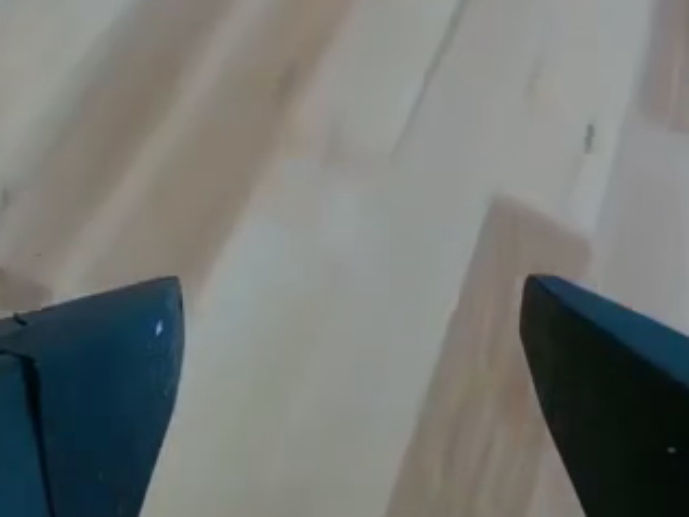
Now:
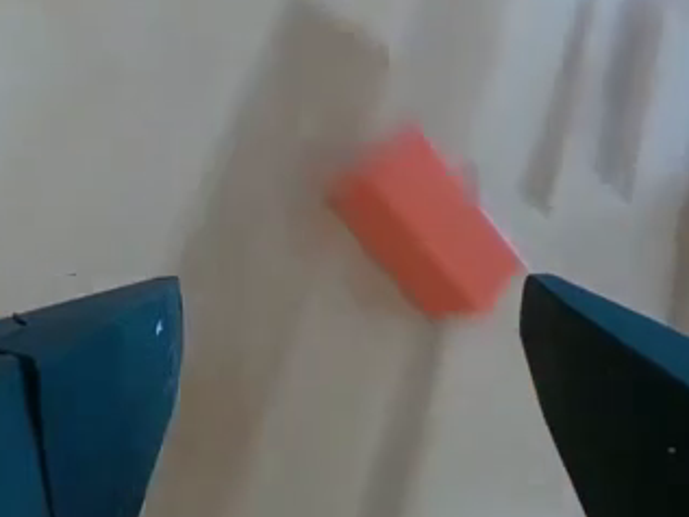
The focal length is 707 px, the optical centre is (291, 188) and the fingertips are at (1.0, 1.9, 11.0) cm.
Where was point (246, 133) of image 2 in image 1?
[464, 324]
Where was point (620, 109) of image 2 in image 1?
out of view
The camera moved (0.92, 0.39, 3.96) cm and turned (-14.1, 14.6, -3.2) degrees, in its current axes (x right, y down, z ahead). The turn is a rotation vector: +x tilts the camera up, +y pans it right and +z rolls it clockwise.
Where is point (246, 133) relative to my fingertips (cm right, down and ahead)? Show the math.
Match in image 1: (464, 324)
Lens distortion: small
Corrected for the turn = (464, 324) rotated by (14.1, -14.6, 3.2) degrees = (276, 150)
Shift in x = 276 − 246 = 30 px
Pixels from centre = 276 − 291 = -15 px
Depth = (focal length × move right − pixels from centre × move ahead) / shift = (707 × 0.92 − (-15) × 3.96) / 30 = (650.44 − (-59.4)) / 30 = 709.84 / 30 = 23.7 cm
Right of the camera = (x − centre x) × depth / focal length = (246 − 291) × 23.7 / 707 = -1.5 cm
Down from the camera = (y − centre y) × depth / focal length = (133 − 188) × 23.7 / 707 = -1.8 cm
Offset = (right, down, depth) − fingertips = (-1.5, -1.8, 23.7) − (1.0, 1.9, 11.0) = (-2.5, -3.7, 12.7) cm
Between the fingers? no
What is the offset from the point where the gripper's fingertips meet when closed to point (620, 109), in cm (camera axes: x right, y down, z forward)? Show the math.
Match in image 1: out of view, so can't triangulate
Estimated depth ≈ 32.0 cm
Right of the camera = (x − centre x) × depth / focal length = (620 − 291) × 32.0 / 707 = 14.9 cm
Down from the camera = (y − centre y) × depth / focal length = (109 − 188) × 32.0 / 707 = -3.6 cm
Offset = (right, down, depth) − fingertips = (14.9, -3.6, 32.0) − (1.0, 1.9, 11.0) = (13.9, -5.5, 21.0) cm
Between the fingers? no
